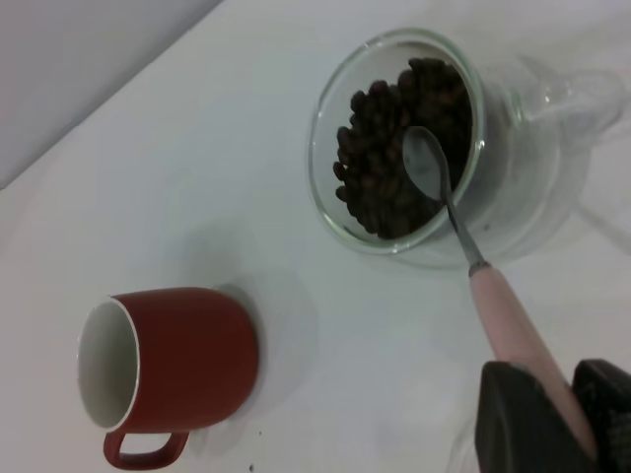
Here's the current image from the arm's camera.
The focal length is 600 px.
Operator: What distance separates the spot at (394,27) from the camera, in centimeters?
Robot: 33.7 centimeters
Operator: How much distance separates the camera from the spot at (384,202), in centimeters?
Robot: 24.7 centimeters
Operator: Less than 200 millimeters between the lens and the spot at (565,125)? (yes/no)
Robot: No
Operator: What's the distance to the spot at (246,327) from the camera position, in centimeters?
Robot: 39.1 centimeters
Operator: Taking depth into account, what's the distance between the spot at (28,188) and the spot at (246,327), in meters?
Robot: 0.422 meters
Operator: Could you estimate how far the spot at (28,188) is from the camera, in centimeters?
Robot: 68.6 centimeters
